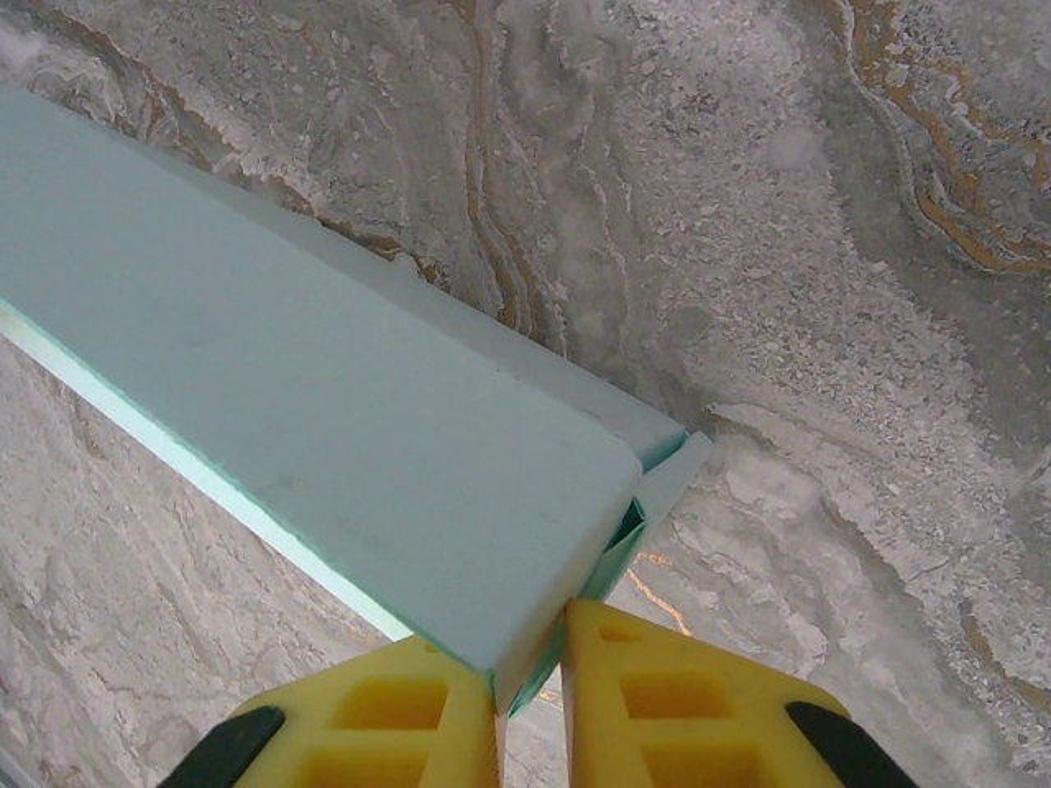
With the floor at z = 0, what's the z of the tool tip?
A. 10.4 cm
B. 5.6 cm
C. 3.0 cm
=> A
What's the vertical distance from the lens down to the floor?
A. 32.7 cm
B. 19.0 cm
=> B
